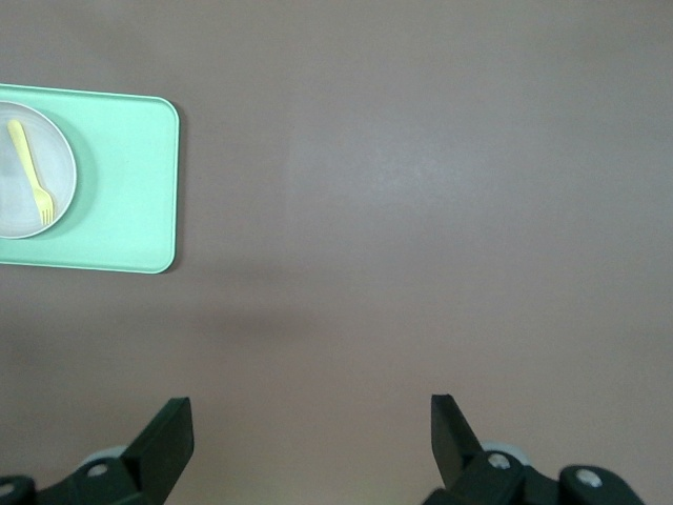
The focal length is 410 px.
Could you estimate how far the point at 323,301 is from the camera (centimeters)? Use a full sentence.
The point at 323,301 has a depth from the camera of 64 cm.
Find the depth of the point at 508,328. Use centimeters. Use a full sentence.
The point at 508,328 sits 65 cm from the camera.
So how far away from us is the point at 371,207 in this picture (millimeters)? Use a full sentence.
The point at 371,207 has a depth from the camera of 631 mm.
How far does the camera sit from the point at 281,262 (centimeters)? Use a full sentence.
The camera is separated from the point at 281,262 by 64 cm.
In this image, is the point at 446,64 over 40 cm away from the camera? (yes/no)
Yes.
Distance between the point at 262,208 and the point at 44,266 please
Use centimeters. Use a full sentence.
The Euclidean distance from the point at 262,208 to the point at 44,266 measures 35 cm.
